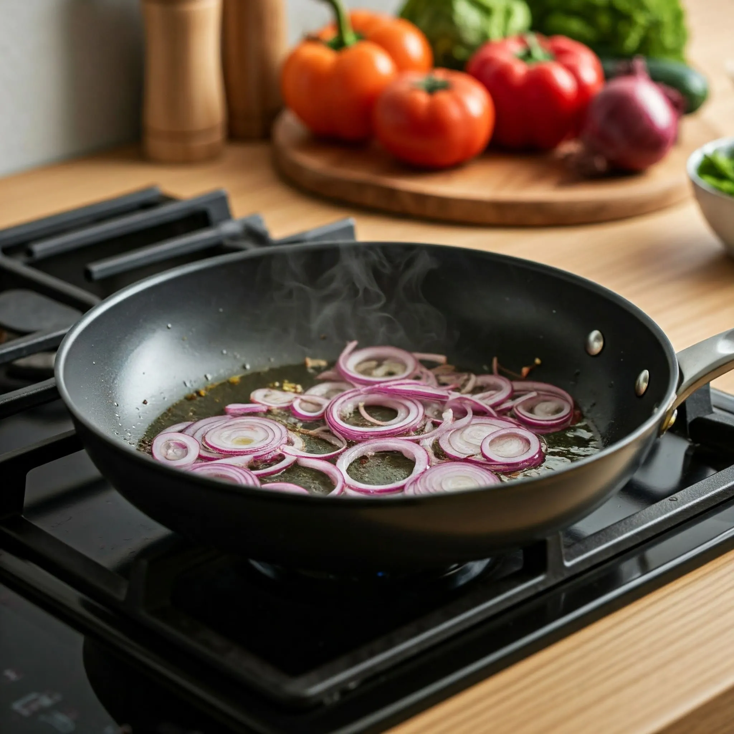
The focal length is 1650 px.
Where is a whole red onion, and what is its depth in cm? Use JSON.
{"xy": [629, 122], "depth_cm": 111.7}
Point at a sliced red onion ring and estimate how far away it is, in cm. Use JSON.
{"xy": [366, 432], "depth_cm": 83.8}
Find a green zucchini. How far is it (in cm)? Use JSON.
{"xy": [668, 78], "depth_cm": 122.0}
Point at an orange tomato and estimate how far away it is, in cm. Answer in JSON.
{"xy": [434, 117], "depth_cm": 112.1}
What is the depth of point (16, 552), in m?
0.776
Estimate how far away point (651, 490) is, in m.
0.825
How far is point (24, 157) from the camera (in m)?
1.198
